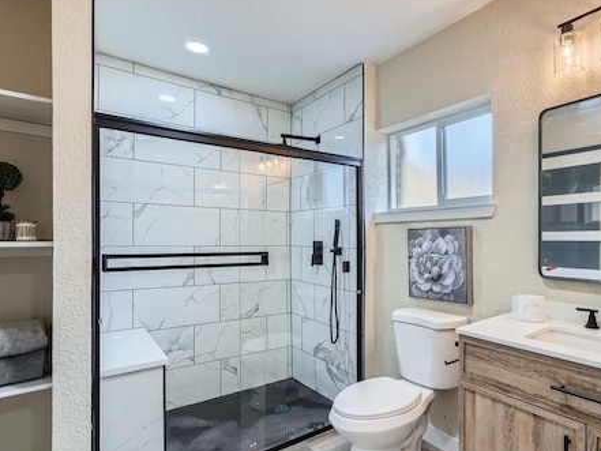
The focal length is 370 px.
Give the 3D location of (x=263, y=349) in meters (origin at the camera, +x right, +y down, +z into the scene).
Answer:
(-0.28, 1.00, 3.00)

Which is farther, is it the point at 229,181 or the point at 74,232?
the point at 229,181

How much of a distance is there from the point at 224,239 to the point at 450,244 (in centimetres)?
166

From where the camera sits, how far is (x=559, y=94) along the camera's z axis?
157 cm

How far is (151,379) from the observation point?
196cm

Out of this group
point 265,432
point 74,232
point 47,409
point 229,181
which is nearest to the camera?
point 74,232

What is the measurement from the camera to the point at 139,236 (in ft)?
8.74

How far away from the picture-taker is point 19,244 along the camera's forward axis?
1624 mm

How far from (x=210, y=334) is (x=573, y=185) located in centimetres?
251

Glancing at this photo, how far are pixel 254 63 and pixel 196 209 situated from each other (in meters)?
1.11

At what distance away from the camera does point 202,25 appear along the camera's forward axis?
2254 mm

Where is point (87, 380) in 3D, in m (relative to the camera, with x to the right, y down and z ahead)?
(-0.90, 0.67, 1.69)

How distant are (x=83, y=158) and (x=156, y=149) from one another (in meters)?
1.04

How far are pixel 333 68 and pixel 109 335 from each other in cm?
231

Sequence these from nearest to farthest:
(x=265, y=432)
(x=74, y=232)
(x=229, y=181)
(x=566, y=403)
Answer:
1. (x=566, y=403)
2. (x=74, y=232)
3. (x=265, y=432)
4. (x=229, y=181)

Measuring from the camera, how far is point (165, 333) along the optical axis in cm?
271

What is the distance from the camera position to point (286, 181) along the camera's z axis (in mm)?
3030

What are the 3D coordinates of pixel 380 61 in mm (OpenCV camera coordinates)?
(568, -1126, 2539)

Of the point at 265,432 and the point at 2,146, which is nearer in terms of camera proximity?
the point at 2,146

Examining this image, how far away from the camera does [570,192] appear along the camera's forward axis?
1.50 m

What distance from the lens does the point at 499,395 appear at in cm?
132

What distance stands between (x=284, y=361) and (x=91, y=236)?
1878 millimetres

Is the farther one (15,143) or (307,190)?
(307,190)
